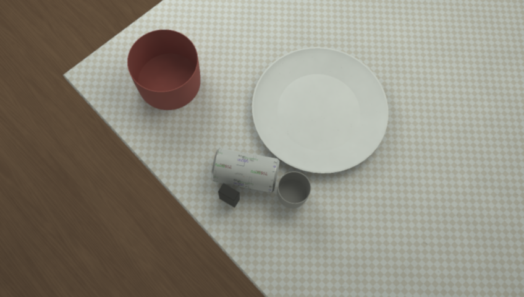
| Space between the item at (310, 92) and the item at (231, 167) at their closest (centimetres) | 0.7 centimeters |
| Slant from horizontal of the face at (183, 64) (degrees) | 0° |
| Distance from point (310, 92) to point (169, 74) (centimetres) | 29.9 centimeters |
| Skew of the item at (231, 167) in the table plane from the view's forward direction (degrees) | 84° |
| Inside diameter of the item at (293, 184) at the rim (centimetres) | 6.0 centimeters |
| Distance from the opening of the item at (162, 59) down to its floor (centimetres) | 9.1 centimeters |
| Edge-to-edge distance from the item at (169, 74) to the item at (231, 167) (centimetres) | 12.9 centimeters |
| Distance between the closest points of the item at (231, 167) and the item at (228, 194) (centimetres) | 0.6 centimeters |
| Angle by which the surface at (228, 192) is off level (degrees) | 0° |
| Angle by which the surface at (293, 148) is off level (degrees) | 19° |
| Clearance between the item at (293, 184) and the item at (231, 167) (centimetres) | 0.5 centimeters |
